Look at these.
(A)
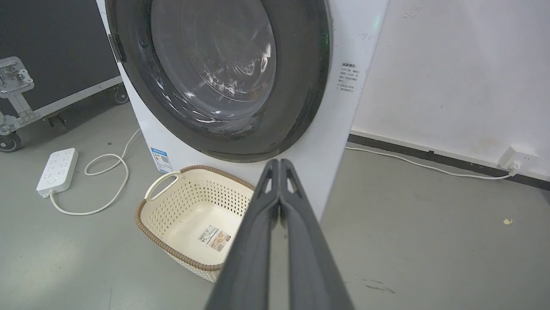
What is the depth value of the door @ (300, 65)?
34.3 centimetres
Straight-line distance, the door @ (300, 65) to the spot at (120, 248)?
67.8 centimetres
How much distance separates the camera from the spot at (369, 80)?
85.0 centimetres
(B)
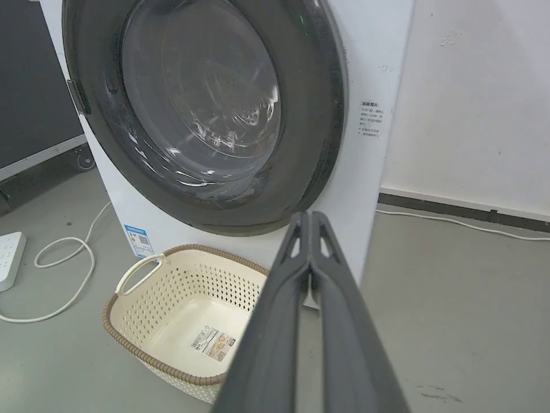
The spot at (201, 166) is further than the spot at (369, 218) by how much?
11.9 centimetres
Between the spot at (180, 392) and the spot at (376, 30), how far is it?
67.5 centimetres
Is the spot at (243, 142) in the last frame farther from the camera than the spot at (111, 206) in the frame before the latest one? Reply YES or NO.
NO
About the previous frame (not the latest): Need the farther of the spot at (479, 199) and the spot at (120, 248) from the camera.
the spot at (479, 199)
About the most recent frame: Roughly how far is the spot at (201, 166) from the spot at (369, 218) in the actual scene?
33.7 centimetres
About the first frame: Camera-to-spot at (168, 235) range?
60.7 centimetres
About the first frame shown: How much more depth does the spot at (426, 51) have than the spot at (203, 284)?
19.9 centimetres
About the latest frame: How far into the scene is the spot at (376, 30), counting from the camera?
31.7 centimetres
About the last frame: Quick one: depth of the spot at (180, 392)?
54.6 centimetres
